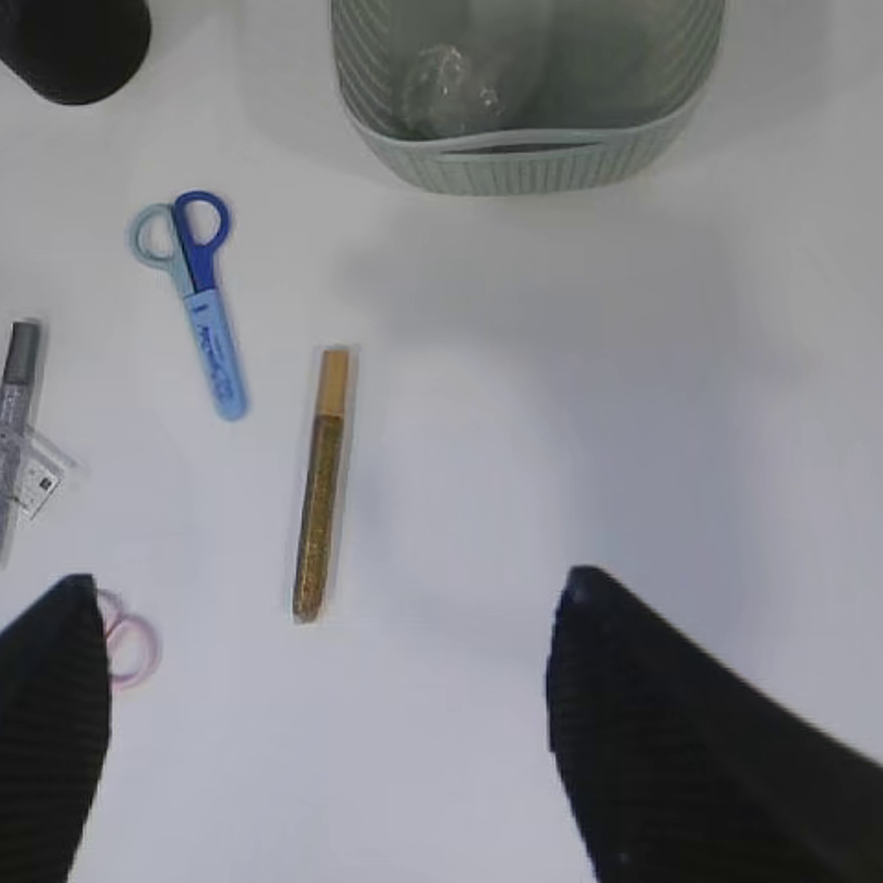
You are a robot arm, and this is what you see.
Question: What's the remaining forward stroke to the blue scissors located at (190, 267), in centimetres?
Answer: 36.1

Question: How much does the wrist need to advance for the fingertips to be even with the gold glue stick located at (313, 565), in centimetres?
Answer: 25.7

Question: Say whether the arm needs to shift left or right to align with the blue scissors located at (190, 267).
Answer: left

